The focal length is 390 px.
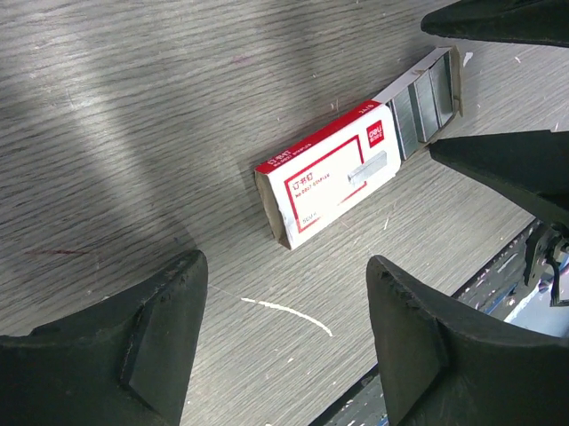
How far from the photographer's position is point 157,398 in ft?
0.318

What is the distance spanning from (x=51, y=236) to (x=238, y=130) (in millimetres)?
71

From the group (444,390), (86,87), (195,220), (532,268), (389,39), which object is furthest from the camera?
(532,268)

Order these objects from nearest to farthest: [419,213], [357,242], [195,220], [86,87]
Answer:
[86,87] → [195,220] → [357,242] → [419,213]

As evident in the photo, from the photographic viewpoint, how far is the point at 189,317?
0.126 meters

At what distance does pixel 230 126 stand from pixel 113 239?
56 millimetres

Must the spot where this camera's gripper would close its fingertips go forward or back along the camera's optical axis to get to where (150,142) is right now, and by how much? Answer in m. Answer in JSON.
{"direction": "back", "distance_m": 0.025}

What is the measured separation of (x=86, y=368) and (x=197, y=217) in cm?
8.4

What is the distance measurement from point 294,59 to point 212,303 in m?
0.104

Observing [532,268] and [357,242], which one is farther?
[532,268]

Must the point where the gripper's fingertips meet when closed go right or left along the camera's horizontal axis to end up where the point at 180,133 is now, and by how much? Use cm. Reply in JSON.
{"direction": "left", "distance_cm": 3.4}

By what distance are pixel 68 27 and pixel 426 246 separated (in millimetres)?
233

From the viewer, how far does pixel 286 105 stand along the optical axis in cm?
15.2

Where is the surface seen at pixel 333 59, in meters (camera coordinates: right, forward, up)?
(0.021, 0.158, 0.063)

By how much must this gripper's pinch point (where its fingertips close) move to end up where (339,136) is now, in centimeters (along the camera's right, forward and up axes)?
(2.3, 0.9, 5.1)

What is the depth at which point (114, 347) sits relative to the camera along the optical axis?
7.3cm

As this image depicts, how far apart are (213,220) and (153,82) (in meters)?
0.055

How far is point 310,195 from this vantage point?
0.519 feet

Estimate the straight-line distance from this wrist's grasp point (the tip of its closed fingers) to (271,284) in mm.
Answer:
35

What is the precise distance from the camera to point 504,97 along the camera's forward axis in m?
0.260

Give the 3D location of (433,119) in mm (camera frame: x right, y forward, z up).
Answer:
(78, 199, 49)

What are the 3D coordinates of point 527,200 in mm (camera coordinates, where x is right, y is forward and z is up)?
(116, 180, 6)

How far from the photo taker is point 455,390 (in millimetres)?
69

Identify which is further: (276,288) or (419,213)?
(419,213)

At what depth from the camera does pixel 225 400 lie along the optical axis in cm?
18.8

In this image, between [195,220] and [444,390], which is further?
[195,220]

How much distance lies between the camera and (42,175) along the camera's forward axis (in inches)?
4.28
